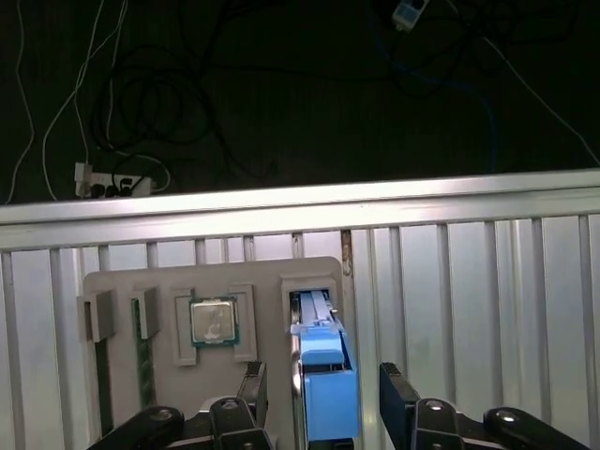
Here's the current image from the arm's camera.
**Question:** The processor chip width? Roughly is fine. Don't use digits.
**Answer:** three centimetres

**Question:** So how far away from us is the processor chip in this picture? Roughly is fine. Don't use digits.
**Answer:** twenty-eight centimetres

